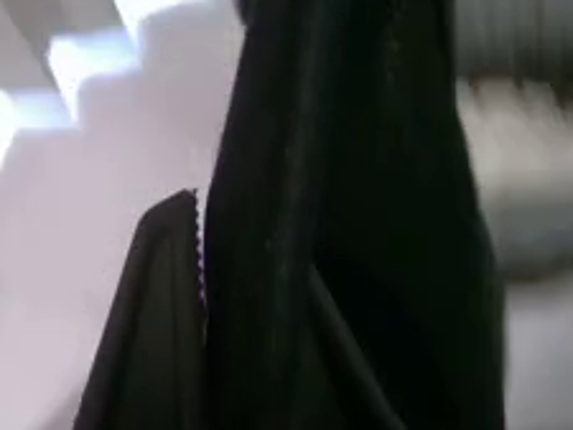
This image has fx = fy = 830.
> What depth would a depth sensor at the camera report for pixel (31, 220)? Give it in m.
1.40m or so.
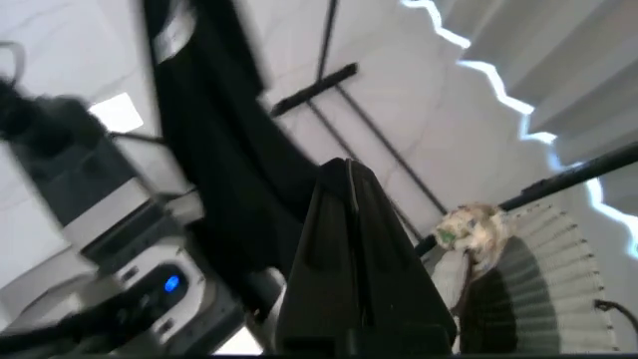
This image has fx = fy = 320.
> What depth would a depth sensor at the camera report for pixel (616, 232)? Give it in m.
1.20m or so.
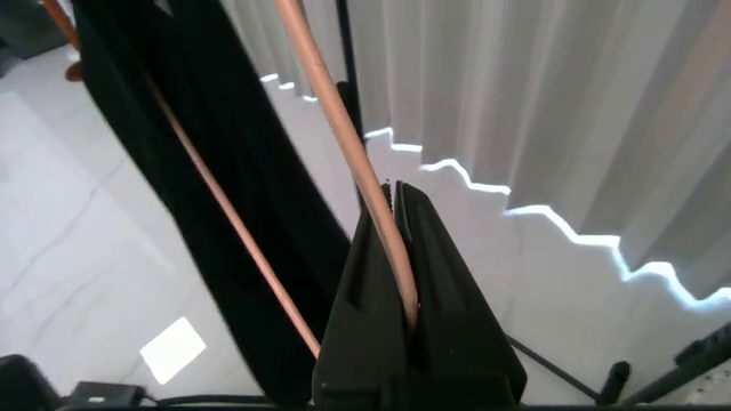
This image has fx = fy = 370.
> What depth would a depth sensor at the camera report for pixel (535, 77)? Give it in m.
1.09m or so.
